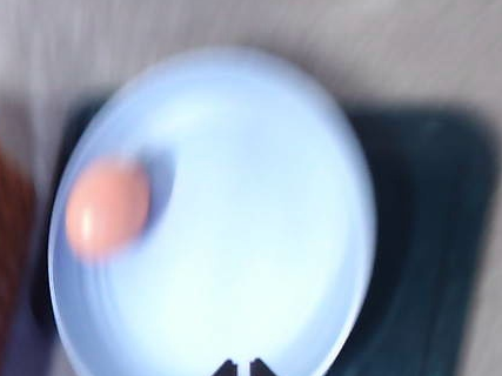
Before I do anything, I need to know how wide the egg at 109,196 is. [mm] Digits only.
=> 45
What's the depth to the egg at 109,196, in mm? Digits only.
=> 290
Distance between the plate at 248,267 and the egg at 109,196 please
[mm] Digits only.
=> 85
